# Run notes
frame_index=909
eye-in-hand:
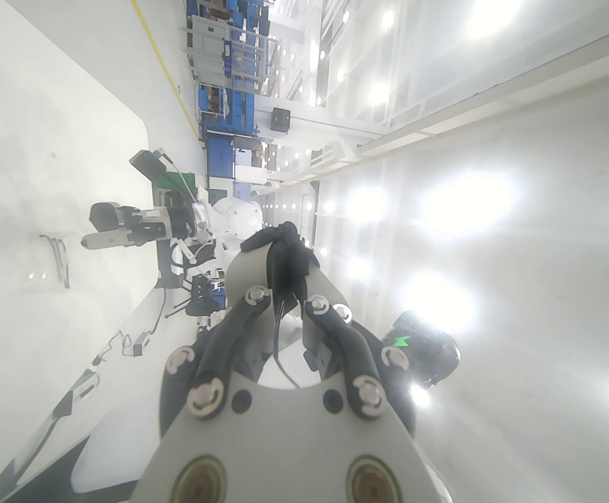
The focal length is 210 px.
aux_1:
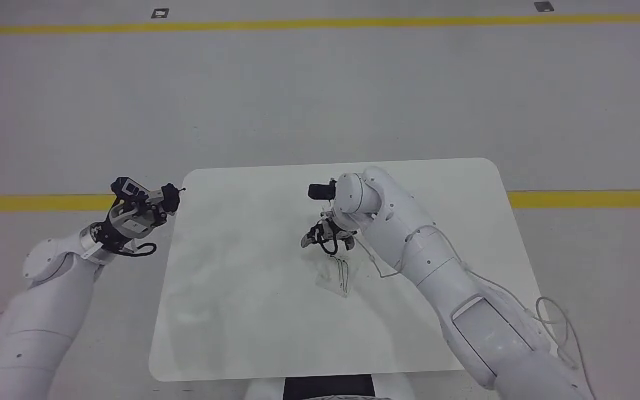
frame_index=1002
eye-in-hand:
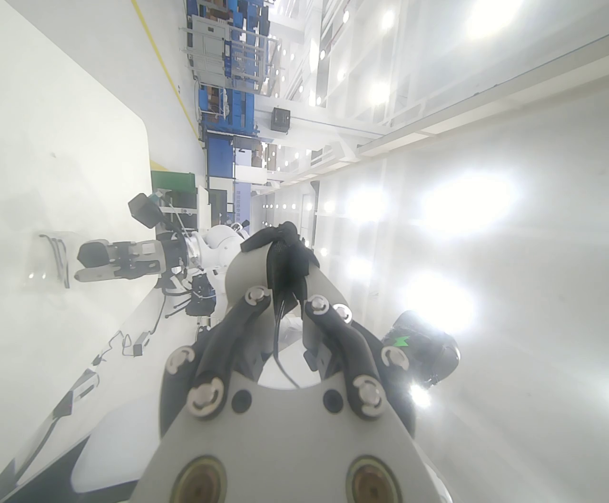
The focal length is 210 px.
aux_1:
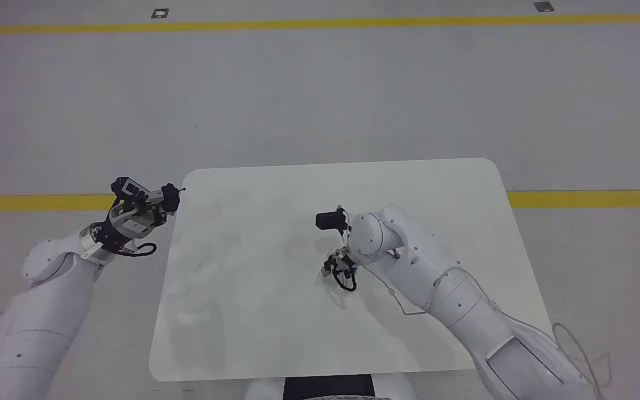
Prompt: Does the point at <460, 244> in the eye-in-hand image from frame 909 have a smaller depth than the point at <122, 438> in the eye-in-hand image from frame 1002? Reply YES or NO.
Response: NO.

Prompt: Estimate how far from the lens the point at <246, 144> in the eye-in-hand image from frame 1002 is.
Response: Roughly 23.8 ft.

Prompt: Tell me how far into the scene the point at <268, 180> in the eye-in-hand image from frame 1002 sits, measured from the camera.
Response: Roughly 27.7 ft.

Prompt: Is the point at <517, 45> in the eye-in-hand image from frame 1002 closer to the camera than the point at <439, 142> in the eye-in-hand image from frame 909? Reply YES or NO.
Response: YES.

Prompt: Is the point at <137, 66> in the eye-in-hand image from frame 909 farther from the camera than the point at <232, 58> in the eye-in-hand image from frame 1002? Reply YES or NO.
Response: NO.

